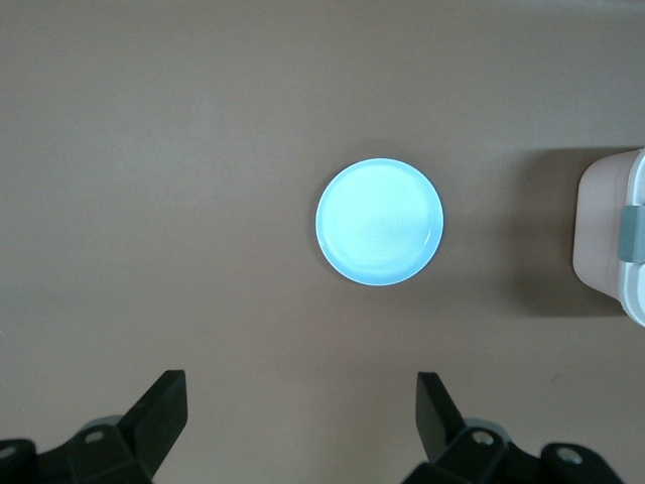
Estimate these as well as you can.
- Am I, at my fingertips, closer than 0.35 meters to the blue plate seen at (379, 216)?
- no
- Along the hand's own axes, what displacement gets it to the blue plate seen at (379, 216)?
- 0.089 meters to the right, 0.070 meters up and 0.424 meters forward
